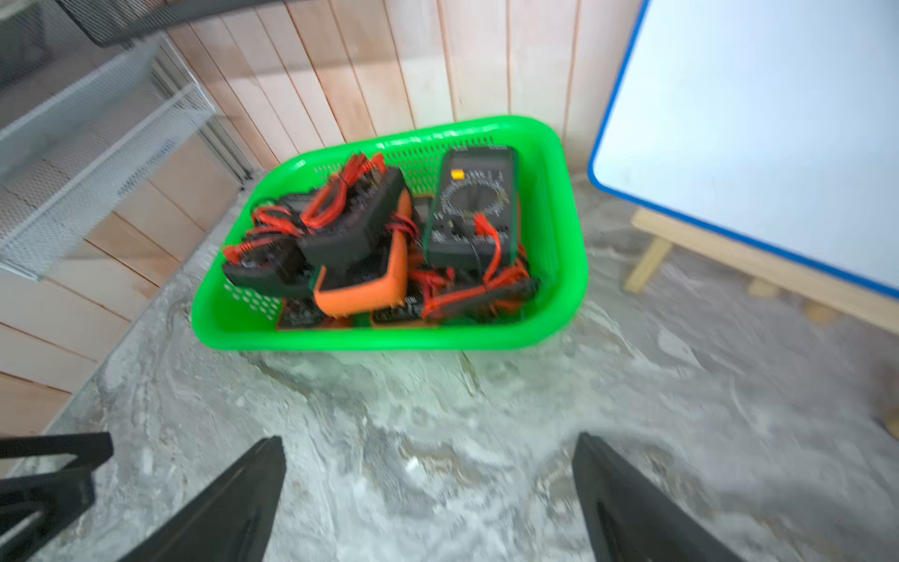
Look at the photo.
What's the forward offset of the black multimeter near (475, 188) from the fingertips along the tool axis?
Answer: Approximately 25.6 cm.
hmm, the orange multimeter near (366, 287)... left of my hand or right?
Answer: Left.
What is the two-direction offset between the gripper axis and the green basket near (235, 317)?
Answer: Left 20.8 cm, down 9.4 cm.
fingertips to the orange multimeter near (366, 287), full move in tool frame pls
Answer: Left 5.9 cm, down 4.0 cm, forward 17.5 cm.
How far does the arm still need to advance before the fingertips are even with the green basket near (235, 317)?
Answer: Approximately 21.3 cm.
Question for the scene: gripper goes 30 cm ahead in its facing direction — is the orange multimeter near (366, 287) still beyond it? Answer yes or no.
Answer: No.
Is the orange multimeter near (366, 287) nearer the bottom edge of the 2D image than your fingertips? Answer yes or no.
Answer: No.
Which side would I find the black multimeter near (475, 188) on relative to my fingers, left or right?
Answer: Right.
